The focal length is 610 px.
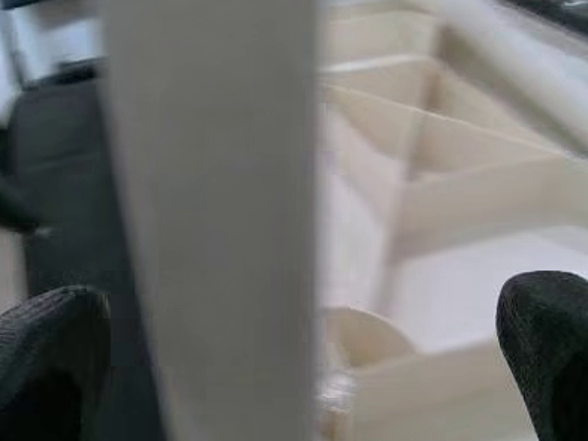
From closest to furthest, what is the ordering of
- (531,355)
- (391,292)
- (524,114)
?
(531,355), (391,292), (524,114)

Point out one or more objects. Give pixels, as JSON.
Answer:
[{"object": "upright leg", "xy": [210, 189]}]

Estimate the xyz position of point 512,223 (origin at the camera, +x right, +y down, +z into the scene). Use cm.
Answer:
(10.8, 0.2, 30.8)

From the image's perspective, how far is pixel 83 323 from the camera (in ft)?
0.27

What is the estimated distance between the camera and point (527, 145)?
1.167 ft

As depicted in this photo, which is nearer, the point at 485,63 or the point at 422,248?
the point at 422,248

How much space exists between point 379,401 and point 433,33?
0.40 m

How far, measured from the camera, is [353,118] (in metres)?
0.39

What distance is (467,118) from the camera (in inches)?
16.26

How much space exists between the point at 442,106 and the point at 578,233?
0.509 feet

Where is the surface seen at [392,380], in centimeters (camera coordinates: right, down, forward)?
(3.0, 4.8, 18.3)

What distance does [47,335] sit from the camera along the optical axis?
0.07 metres

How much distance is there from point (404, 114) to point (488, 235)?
120 millimetres

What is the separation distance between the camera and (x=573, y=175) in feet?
1.13

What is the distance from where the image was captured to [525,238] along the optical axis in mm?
300

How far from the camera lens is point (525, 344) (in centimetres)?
9.1

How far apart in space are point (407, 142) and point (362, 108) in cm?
4.5

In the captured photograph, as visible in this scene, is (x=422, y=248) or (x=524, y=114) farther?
(x=524, y=114)
